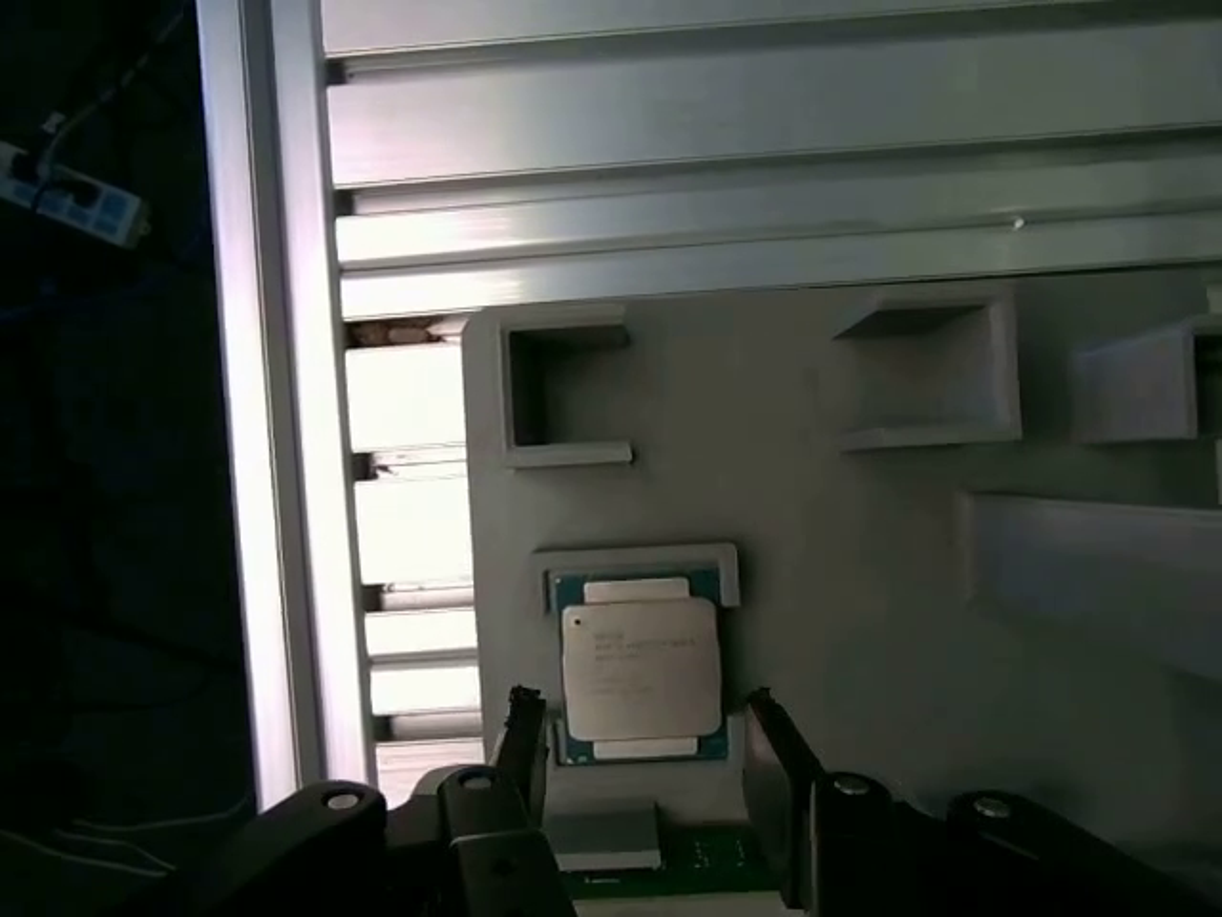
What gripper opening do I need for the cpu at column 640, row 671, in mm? 43 mm
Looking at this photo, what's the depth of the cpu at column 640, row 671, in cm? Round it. 21 cm
